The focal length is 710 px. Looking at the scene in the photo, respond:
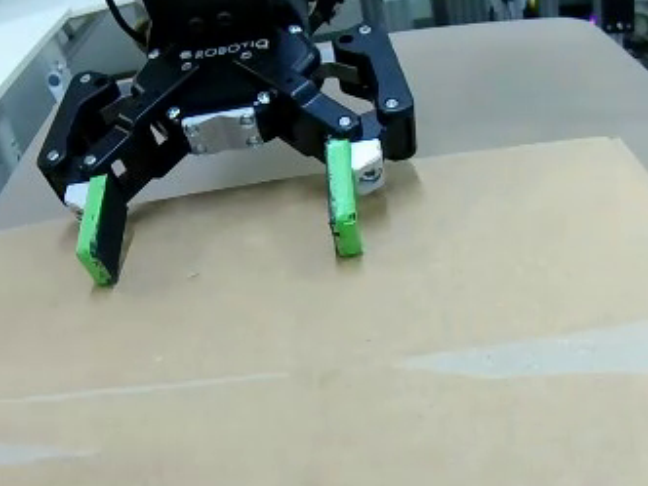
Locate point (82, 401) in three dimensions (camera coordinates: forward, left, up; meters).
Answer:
(0.199, 0.072, -0.047)

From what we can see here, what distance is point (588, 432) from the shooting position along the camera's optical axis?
0.17 meters

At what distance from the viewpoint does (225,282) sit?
9.65 inches

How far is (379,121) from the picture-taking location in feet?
0.87

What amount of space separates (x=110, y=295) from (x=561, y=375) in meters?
0.16

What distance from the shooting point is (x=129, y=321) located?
0.768ft

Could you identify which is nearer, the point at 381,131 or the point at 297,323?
the point at 297,323

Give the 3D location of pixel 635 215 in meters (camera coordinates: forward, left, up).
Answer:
(0.238, -0.111, 0.012)

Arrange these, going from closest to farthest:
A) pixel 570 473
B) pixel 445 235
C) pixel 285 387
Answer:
pixel 570 473
pixel 285 387
pixel 445 235

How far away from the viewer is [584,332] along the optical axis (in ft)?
0.65

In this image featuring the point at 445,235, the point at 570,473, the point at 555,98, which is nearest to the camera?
the point at 570,473

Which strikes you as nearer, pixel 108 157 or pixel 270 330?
pixel 270 330

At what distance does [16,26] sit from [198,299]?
1061 mm

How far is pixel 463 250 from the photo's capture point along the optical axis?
239 mm

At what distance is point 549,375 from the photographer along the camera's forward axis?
0.604 feet

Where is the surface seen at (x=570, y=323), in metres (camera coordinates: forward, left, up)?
(0.200, -0.073, -0.022)

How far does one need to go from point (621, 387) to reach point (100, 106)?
232mm

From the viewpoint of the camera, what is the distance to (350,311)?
21.7 centimetres

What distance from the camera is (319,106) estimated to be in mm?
271

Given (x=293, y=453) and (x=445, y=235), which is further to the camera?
(x=445, y=235)

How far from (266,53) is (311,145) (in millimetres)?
46

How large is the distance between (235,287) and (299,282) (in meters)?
0.02

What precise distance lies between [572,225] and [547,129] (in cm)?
30.2
